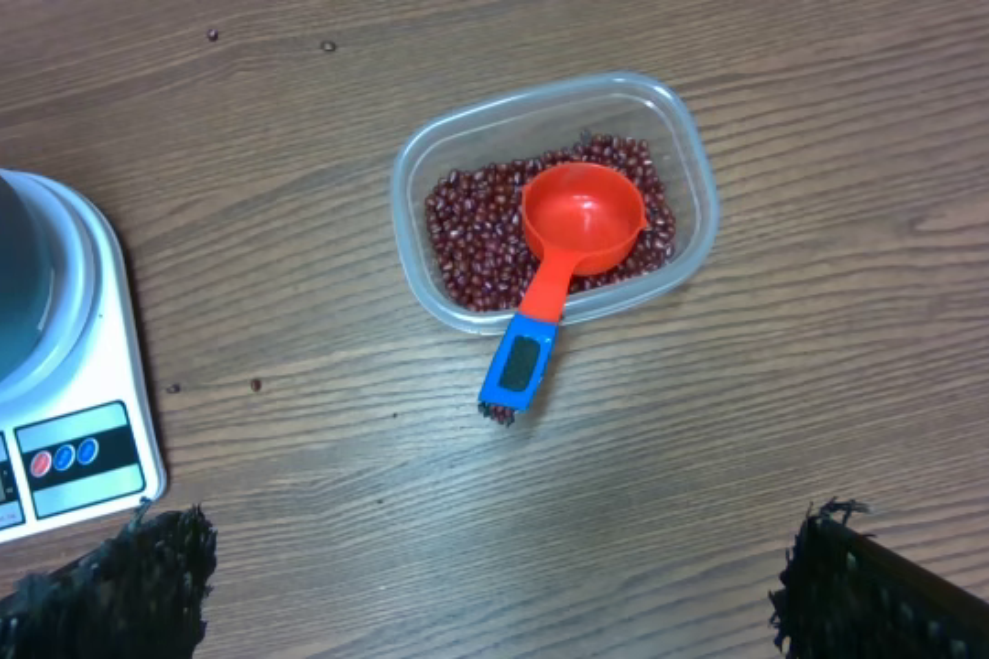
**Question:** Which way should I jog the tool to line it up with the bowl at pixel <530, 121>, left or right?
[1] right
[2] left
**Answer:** 1

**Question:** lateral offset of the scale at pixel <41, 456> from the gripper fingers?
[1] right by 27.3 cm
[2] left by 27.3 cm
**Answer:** 2

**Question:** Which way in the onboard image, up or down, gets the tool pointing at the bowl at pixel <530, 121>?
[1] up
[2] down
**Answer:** 1

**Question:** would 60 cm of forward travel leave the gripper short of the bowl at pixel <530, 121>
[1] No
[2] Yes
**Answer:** 1

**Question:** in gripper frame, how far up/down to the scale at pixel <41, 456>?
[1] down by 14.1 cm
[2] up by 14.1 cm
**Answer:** 1

